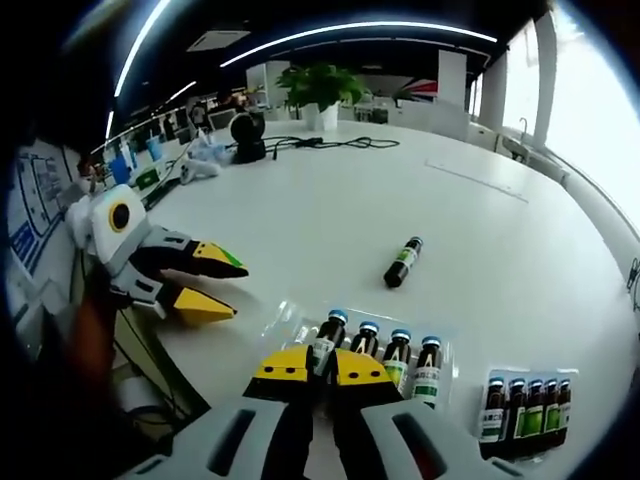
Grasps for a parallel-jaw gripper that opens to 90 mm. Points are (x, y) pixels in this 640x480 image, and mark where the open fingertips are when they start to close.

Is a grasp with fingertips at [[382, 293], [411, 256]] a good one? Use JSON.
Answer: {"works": false, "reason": "finger_hits_object"}

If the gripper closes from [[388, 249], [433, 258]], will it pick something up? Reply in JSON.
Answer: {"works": true}

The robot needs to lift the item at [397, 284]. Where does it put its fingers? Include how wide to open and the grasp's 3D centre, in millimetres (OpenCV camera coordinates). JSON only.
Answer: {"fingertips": [[389, 255], [422, 271]], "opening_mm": 39, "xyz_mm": [79, 18, 209]}

